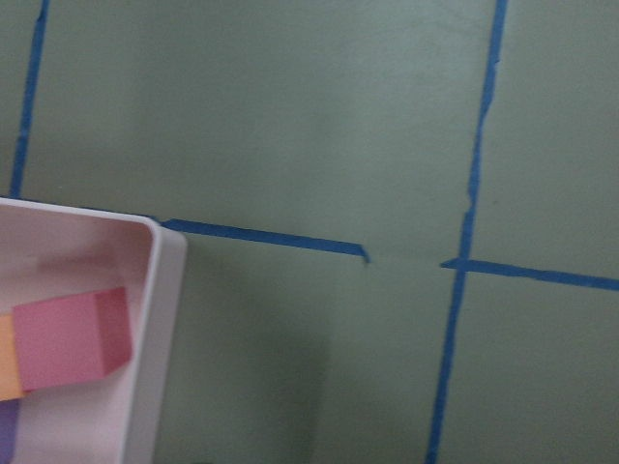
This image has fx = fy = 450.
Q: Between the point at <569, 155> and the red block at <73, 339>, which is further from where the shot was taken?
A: The point at <569, 155>, by depth.
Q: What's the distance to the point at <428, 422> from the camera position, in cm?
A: Approximately 38.7 cm.
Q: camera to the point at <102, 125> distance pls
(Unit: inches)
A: I'd say 15.4 in.
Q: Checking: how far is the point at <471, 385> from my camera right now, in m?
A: I'd say 0.388 m.
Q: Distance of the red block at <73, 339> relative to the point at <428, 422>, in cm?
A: About 29.5 cm apart.
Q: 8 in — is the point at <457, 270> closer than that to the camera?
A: no
